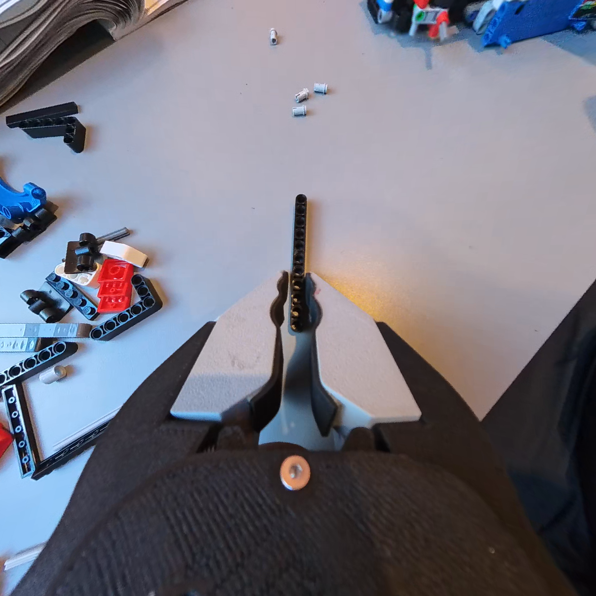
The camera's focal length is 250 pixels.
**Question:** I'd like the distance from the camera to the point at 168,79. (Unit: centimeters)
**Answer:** From where the picture was taken, the point at 168,79 is about 19.1 cm away.

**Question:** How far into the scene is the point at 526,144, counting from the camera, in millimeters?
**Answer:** The z-distance from the camera to the point at 526,144 is 177 mm.

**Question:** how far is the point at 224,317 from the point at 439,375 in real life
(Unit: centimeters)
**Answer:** The segment joining the point at 439,375 and the point at 224,317 has a length of 7.6 cm.

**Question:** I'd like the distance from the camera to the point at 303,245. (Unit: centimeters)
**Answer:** From where the picture was taken, the point at 303,245 is about 15.1 cm away.

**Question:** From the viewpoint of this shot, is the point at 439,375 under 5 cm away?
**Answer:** no

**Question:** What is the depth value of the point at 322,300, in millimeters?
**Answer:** From where the picture was taken, the point at 322,300 is about 106 mm away.

